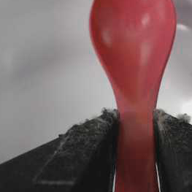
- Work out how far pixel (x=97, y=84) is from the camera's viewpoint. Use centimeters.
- Maybe 24.4 cm.
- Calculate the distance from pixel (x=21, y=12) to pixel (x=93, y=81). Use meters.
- Somewhere around 0.050 m.
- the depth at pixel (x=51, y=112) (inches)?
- It's 9.5 in away.
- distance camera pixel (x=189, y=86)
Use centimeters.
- I'd say 23.7 cm.
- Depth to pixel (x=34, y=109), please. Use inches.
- 9.3 in, roughly.
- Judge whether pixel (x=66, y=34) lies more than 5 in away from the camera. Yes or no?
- yes
